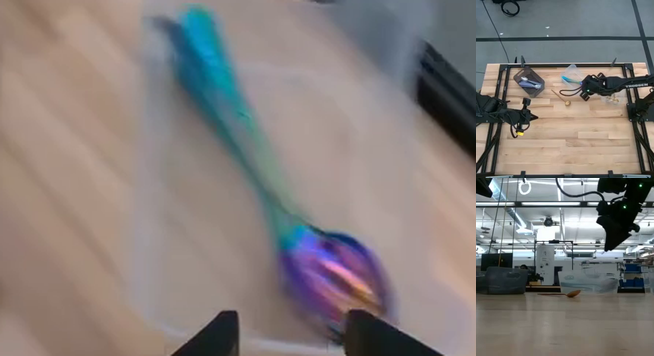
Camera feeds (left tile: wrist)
Where is the teal handle @ 266,199 left-right relative to the gripper fingers, and how far in metres?
left by 0.005
find the forward offset of the teal handle @ 266,199 from the fingertips along the tool axis
[metres]
0.174
